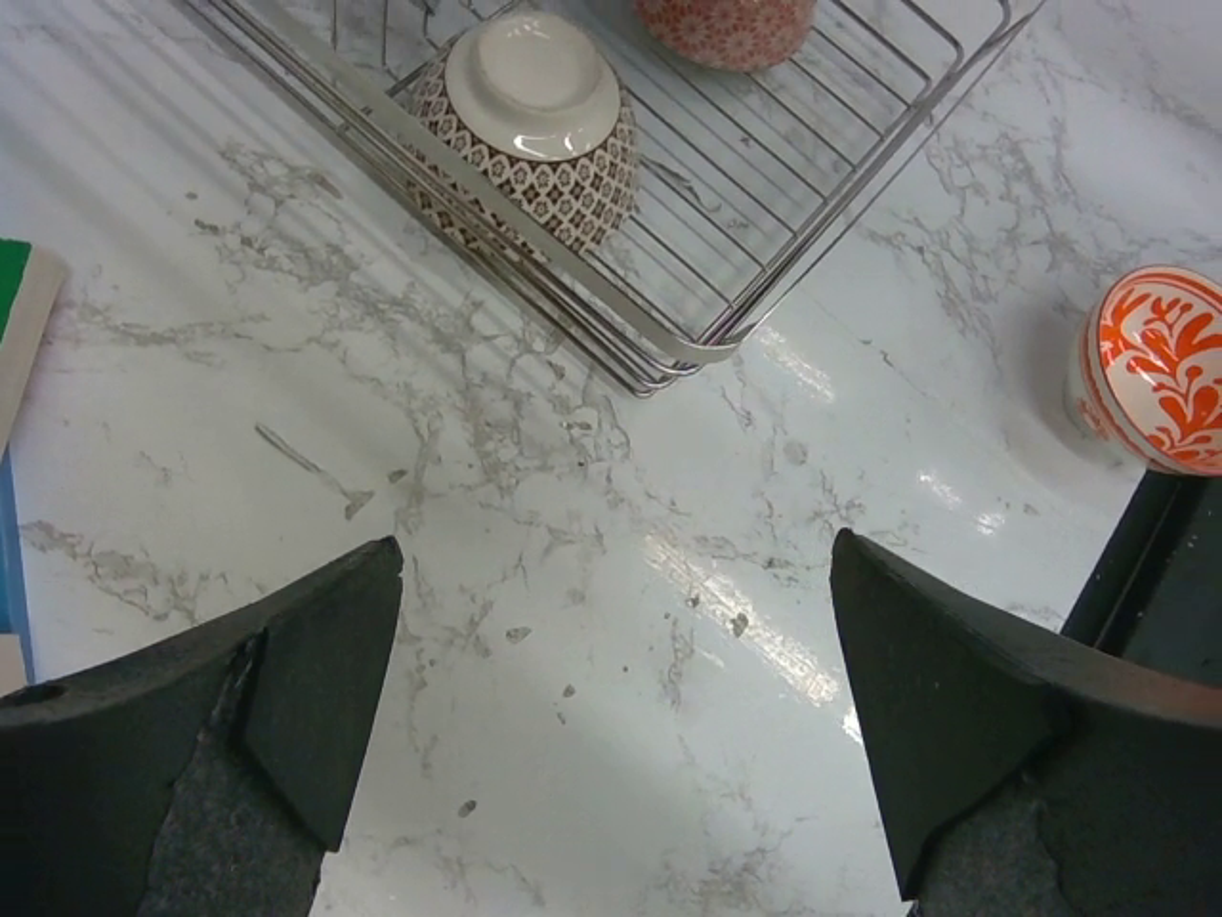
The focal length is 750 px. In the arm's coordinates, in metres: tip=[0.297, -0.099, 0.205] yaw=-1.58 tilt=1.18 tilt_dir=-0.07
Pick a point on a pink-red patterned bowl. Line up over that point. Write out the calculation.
Pink-red patterned bowl: pixel (1142, 390)
Going straight down, the gripper lands at: (551, 630)
Offset right in the image ≈ 0.335 m
Offset up in the image ≈ 0.138 m
Image right, in the arm's axes = (cos(yaw), sin(yaw)) = (cos(-1.58), sin(-1.58)) = (-0.009, -1.000)
Image up, in the arm's axes = (-sin(yaw), cos(yaw)) = (1.000, -0.009)
Move = offset right * image right + offset up * image up = 0.335 * (-0.009, -1.000) + 0.138 * (1.000, -0.009) = (0.135, -0.336) m
Target = tip + move = (0.297, -0.099) + (0.135, -0.336) = (0.432, -0.435) m
Distance to move = sqrt(0.135^2 + (-0.336)^2) = 0.362 m
Lined up before moving (within 0.02 m)? 0.362 >= 0.02, so no
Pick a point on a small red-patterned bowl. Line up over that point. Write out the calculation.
Small red-patterned bowl: pixel (745, 37)
Going straight down, the gripper lands at: (551, 630)
Offset right in the image ≈ 0.090 m
Offset up in the image ≈ 0.300 m
Image right, in the arm's axes = (cos(yaw), sin(yaw)) = (cos(-1.58), sin(-1.58)) = (-0.009, -1.000)
Image up, in the arm's axes = (-sin(yaw), cos(yaw)) = (1.000, -0.009)
Move = offset right * image right + offset up * image up = 0.090 * (-0.009, -1.000) + 0.300 * (1.000, -0.009) = (0.299, -0.093) m
Target = tip + move = (0.297, -0.099) + (0.299, -0.093) = (0.596, -0.192) m
Distance to move = sqrt(0.299^2 + (-0.093)^2) = 0.313 m
Lined up before moving (within 0.02 m)? 0.313 >= 0.02, so no
